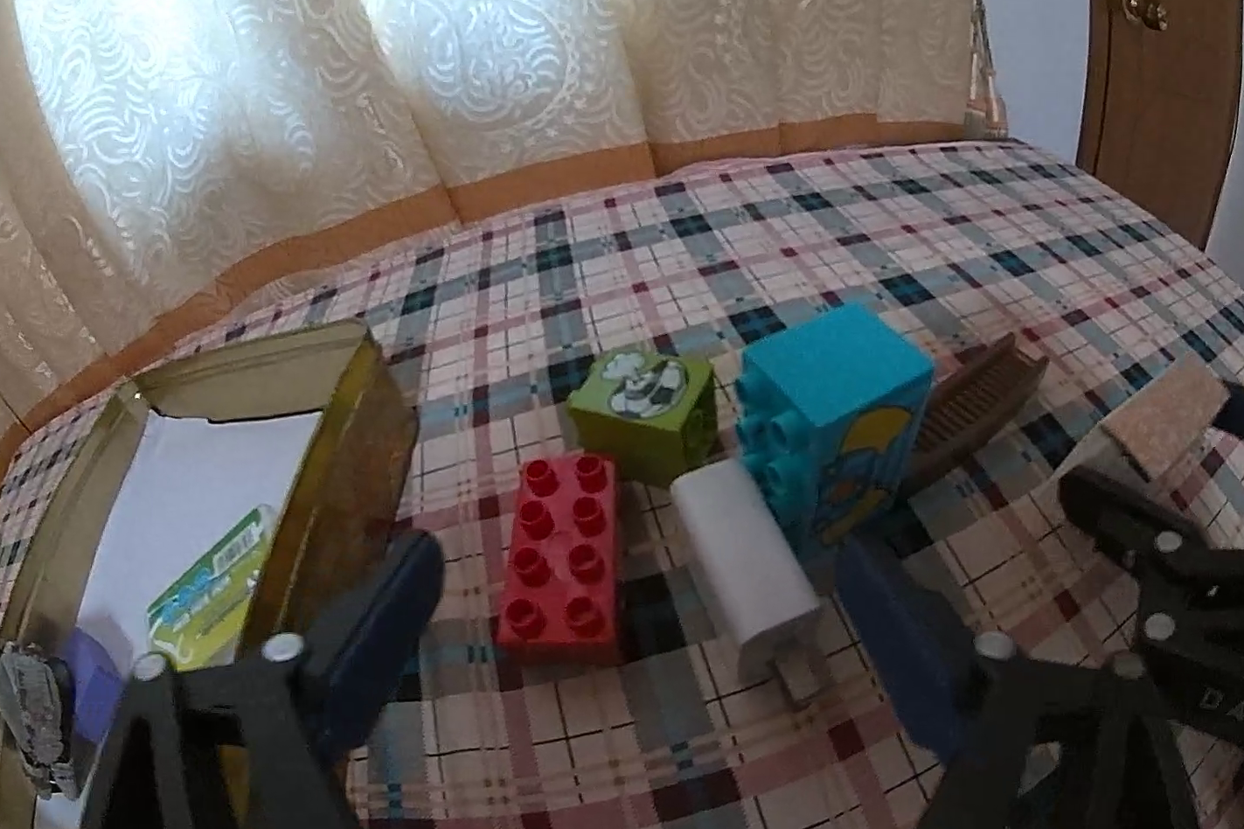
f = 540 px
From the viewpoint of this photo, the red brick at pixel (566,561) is 14cm away.
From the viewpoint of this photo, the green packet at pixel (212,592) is 12cm away.
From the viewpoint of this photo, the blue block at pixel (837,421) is 11cm away.
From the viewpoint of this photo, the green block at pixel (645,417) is 16cm away.
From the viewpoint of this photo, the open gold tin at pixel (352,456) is 16cm away.
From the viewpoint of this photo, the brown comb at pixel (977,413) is 16cm away.
